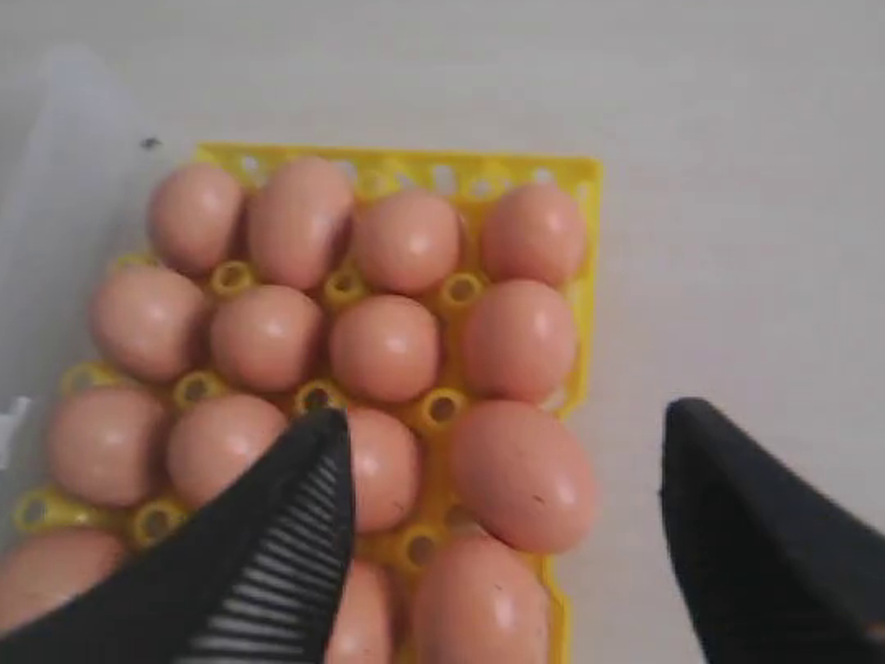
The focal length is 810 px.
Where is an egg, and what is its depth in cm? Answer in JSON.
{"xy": [518, 336], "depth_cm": 28.4}
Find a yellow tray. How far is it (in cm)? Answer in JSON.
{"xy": [471, 179], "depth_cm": 35.1}
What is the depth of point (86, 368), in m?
0.32
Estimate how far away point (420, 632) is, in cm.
23.1
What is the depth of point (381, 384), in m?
0.29
